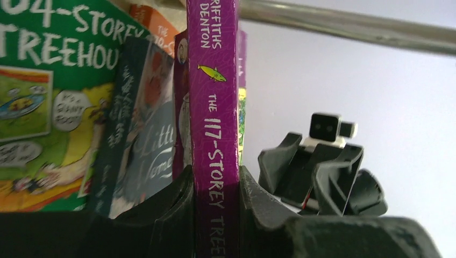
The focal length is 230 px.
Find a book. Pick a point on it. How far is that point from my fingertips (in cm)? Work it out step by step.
Where the fingertips would meet: pixel (219, 170), depth ~ 14.8 cm
Book: pixel (211, 14), depth ~ 10.6 cm
Forward = object depth - fingertip depth = 10.6 - 14.8 = -4.2 cm
Right of the fingertips ~ -0.1 cm
Down from the fingertips ~ -7.8 cm
Straight-line distance = sqrt(forward**2 + right**2 + down**2) = sqrt((-4.2)**2 + (-0.1)**2 + (-7.8)**2) = 8.9 cm
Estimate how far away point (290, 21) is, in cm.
24.0
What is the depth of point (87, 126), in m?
0.169
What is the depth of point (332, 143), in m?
0.342
